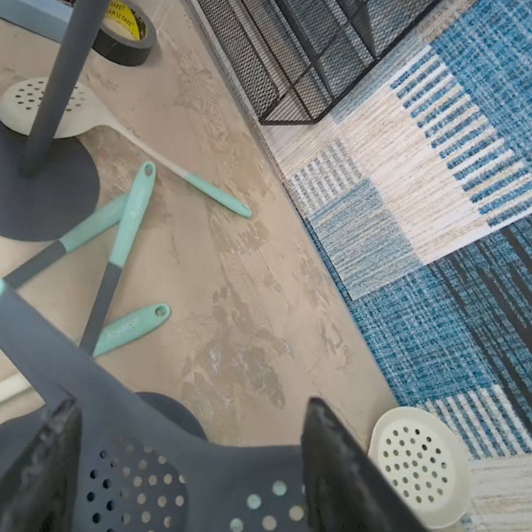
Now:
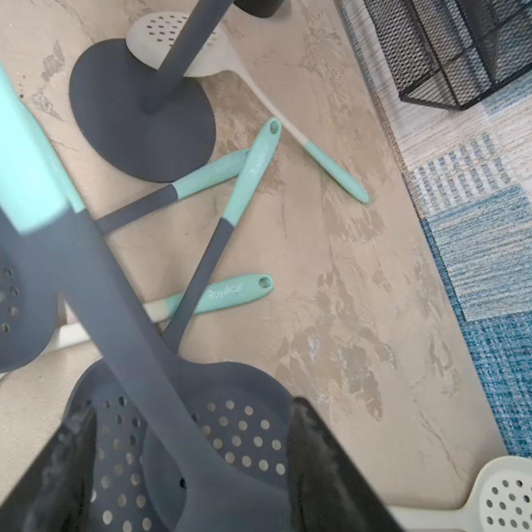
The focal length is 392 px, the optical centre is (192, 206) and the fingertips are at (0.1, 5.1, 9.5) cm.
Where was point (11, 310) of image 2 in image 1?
out of view
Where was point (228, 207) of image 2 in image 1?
[113, 251]
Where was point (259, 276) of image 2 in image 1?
[154, 306]
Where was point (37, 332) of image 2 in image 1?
out of view
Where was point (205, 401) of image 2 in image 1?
[111, 436]
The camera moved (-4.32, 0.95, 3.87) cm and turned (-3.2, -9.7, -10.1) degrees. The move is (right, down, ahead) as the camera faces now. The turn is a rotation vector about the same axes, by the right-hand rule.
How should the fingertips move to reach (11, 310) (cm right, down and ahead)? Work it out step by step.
In image 1: out of view, so can't triangulate
Estimated depth ≈ 22.5 cm
Right of the camera ≈ -10.4 cm
Down from the camera ≈ 5.6 cm
Offset = (right, down, depth) - fingertips = (-10.4, 5.6, 22.5) - (0.1, 5.1, 9.5) = (-10.5, 0.5, 13.0) cm
Between the fingers? no
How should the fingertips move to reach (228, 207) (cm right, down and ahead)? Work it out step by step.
In image 1: (113, 251)
Lens distortion: small
Corrected for the turn = (113, 251) rotated by (3.2, 9.7, 10.1) degrees = (176, 220)
Parallax in x = 176 - 228 = -52 px
Pixels from centre = 176 - 192 = -16 px
Depth = (focal length · move right - pixels from centre · move ahead) / parallax = (392 · (-4.32) - (-16) · 3.87) / (-52) = (-1693.44 - (-61.92)) / (-52) = -1631.52 / (-52) = 31.4 cm
Right of the camera = (x - centre x) · depth / focal length = (228 - 192) · 31.4 / 392 = 2.9 cm
Down from the camera = (y - centre y) · depth / focal length = (207 - 206) · 31.4 / 392 = 0.1 cm
Offset = (right, down, depth) - fingertips = (2.9, 0.1, 31.4) - (0.1, 5.1, 9.5) = (2.8, -5.0, 21.9) cm
Between the fingers? no
